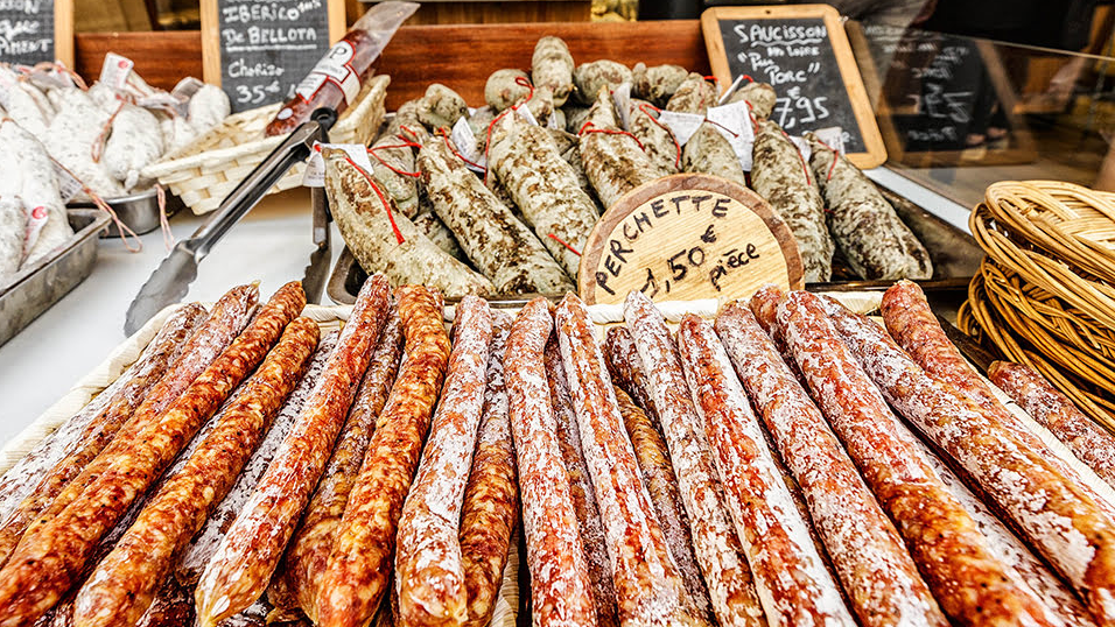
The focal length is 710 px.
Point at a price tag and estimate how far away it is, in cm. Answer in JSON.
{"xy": [688, 245], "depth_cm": 44.6}
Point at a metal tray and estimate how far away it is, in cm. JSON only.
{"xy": [926, 229], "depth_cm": 58.9}
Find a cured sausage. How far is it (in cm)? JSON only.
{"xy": [554, 548], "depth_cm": 26.2}
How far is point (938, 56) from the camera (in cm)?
72.0
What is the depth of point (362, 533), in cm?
25.9
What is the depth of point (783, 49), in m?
0.793
